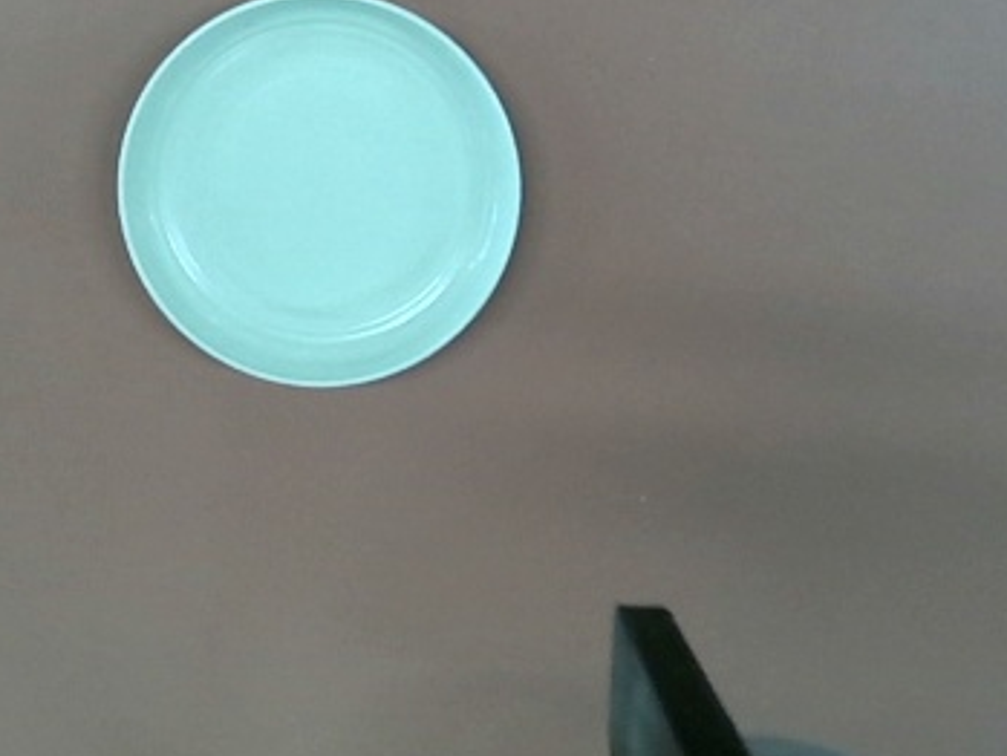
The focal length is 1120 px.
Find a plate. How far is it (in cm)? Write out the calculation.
Position in the image: (318, 168)
Endpoints: (119, 187), (520, 187)
Size in the image = 520 − 119 = 401 px
Physical size ≈ 19.9 cm
Depth = focal length × physical size / size in the image = 1120 × 19.9 / 401 = 55.6 cm
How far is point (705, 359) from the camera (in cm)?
58.8
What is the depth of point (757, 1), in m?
0.551
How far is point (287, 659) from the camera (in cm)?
62.9
